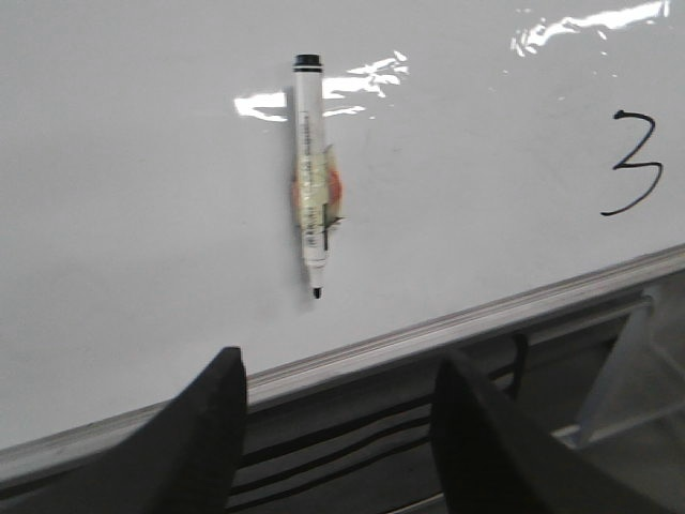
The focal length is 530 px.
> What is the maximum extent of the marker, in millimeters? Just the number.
137
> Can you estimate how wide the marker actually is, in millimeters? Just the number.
17
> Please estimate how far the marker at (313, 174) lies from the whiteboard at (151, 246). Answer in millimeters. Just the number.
101
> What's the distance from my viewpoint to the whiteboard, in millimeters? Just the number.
300
